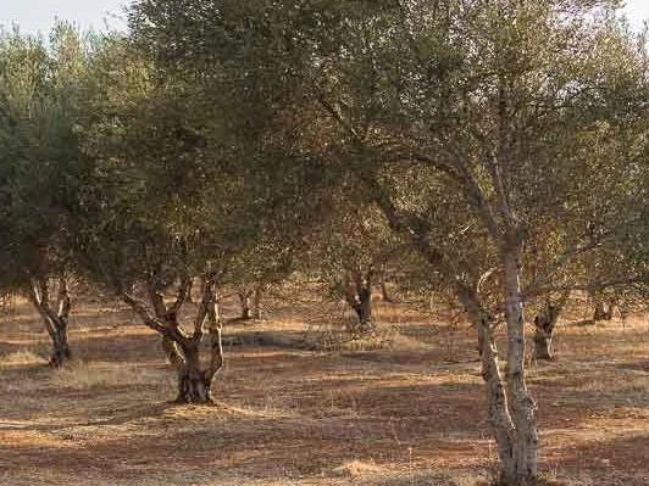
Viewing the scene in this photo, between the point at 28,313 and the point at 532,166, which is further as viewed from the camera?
the point at 28,313

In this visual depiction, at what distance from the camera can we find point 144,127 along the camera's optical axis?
76.7 feet

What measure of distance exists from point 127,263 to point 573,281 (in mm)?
14184

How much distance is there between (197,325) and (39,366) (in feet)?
49.9

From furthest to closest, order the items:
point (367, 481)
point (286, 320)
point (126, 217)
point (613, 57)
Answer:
point (286, 320) → point (126, 217) → point (367, 481) → point (613, 57)

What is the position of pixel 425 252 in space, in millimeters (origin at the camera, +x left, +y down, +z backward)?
(-1837, 177, -19276)

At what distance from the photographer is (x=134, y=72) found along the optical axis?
2659 centimetres

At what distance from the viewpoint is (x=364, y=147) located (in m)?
18.3

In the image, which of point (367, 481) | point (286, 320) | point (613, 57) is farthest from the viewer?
point (286, 320)

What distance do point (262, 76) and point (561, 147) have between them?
5287mm

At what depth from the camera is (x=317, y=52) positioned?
17894mm

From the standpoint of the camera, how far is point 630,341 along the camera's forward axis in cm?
5506

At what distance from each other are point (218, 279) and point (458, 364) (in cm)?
1941

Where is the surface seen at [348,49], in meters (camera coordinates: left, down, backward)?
(-0.39, -3.19, -17.33)

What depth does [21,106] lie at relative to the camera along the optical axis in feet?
110

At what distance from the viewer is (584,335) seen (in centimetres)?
5844

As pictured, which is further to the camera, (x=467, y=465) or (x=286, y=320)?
(x=286, y=320)

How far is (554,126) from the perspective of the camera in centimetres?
1797

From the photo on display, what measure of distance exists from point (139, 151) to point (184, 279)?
7.00 meters

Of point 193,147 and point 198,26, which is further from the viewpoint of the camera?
point 193,147

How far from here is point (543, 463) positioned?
23.3 m

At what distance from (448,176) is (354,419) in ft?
40.9

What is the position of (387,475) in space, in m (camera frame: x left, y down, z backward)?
(-1.31, 4.84, -22.18)
